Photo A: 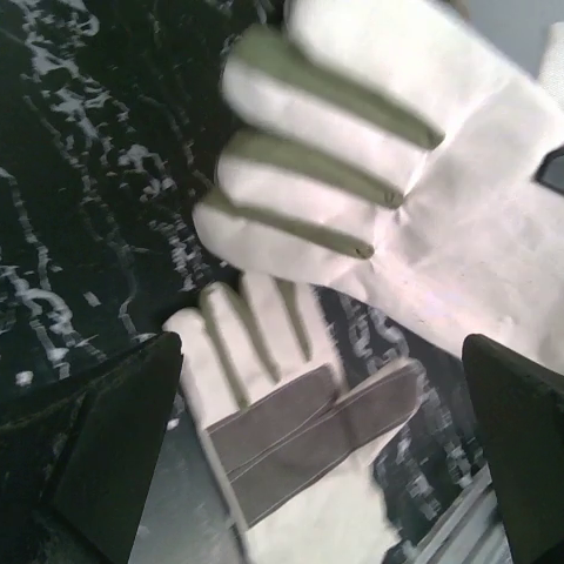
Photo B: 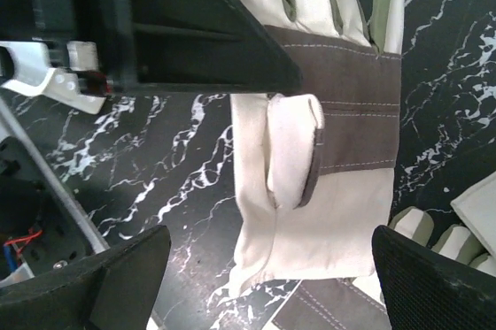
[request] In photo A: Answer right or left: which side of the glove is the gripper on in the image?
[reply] Left.
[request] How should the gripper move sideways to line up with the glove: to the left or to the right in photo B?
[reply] Right.
